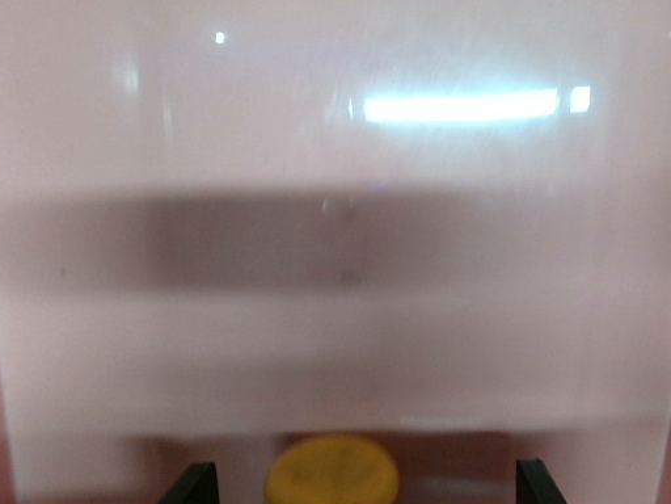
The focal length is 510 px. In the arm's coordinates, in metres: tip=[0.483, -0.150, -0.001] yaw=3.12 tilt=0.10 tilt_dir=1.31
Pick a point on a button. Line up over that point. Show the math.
Button: pixel (330, 495)
Spot straight below the gripper: (368, 470)
Gap right in the picture ~ -0.010 m
Gap up in the picture ~ 0.002 m
Picture right, in the arm's axes = (cos(yaw), sin(yaw)) = (cos(3.12), sin(3.12)) = (-1.000, 0.022)
Picture up, in the arm's axes = (-sin(yaw), cos(yaw)) = (-0.022, -1.000)
Move = gap right * picture right + gap up * picture up = -0.010 * (-1.000, 0.022) + 0.002 * (-0.022, -1.000) = (0.010, -0.002) m
New position = tip + move = (0.483, -0.150) + (0.010, -0.002) = (0.493, -0.152) m
Distance to move = sqrt(0.010**2 + (-0.002)**2) = 0.010 m
Lined up already (within 0.02 m)? 0.010 < 0.02, so yes
